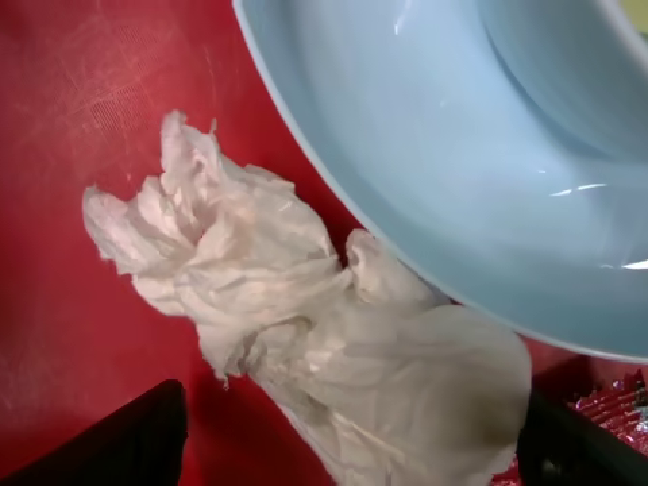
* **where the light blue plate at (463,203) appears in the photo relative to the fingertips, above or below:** above
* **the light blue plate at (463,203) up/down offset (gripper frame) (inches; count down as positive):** -1.5
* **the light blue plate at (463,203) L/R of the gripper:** right
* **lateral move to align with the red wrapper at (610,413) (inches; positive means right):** +2.6
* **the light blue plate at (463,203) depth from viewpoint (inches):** 3.9
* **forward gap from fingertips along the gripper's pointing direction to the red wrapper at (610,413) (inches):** 0.4
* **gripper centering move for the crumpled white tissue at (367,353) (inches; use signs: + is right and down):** (+0.1, -0.6)
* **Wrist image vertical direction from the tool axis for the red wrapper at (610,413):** down
